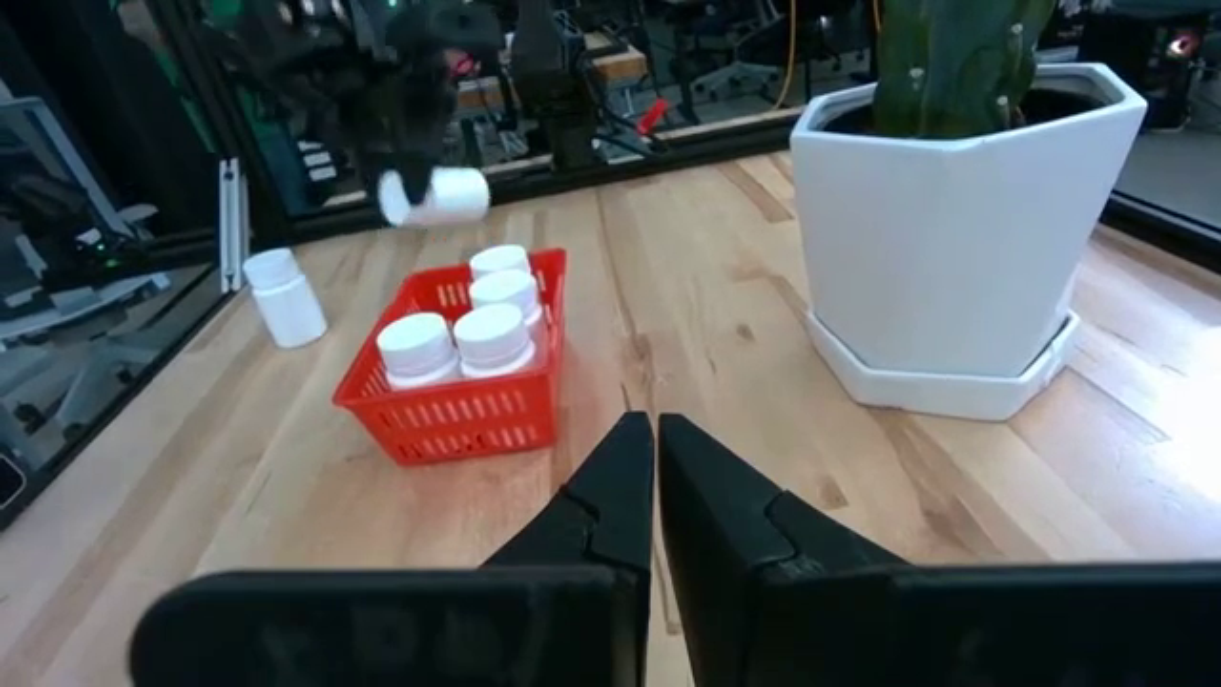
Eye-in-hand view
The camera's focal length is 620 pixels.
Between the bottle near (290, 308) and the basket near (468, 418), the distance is 0.249 m.
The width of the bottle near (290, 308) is 0.042 m.
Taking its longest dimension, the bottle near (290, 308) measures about 0.076 m.
